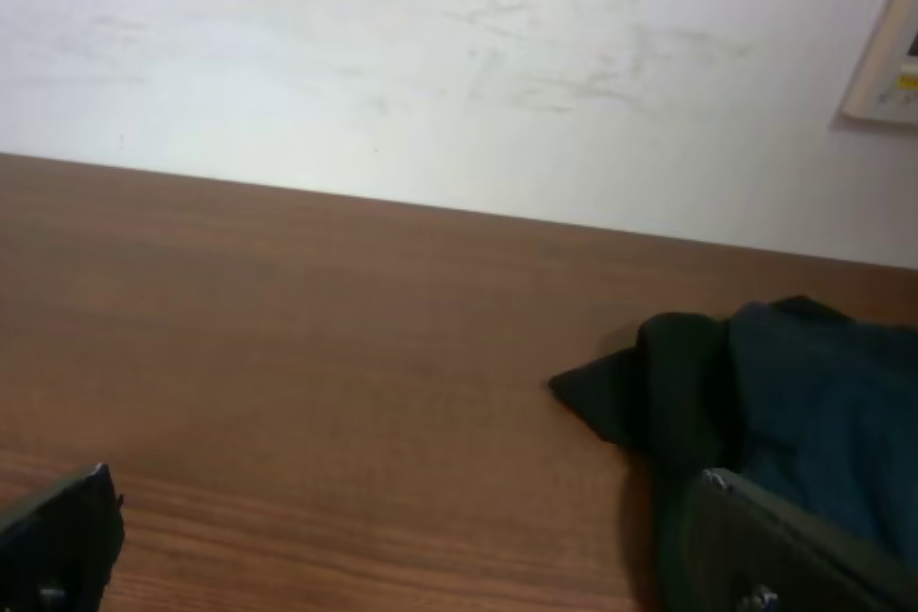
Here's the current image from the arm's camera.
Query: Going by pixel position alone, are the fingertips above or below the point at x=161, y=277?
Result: The fingertips appear below the point at x=161, y=277 in the photo.
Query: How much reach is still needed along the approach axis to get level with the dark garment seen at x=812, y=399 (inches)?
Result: It's 7 in.
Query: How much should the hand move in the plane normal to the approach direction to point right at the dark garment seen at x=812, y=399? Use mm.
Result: Shift 208 mm right and 114 mm down.
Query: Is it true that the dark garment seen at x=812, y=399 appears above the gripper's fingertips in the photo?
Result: Yes.
